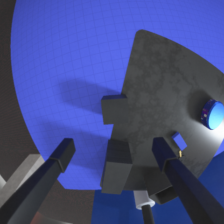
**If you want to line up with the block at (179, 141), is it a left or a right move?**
right

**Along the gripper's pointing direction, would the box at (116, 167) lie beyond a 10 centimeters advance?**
No.

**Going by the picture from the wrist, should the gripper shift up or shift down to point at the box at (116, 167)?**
down

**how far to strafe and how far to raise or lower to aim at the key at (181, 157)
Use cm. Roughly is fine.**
21 to the right and 17 down

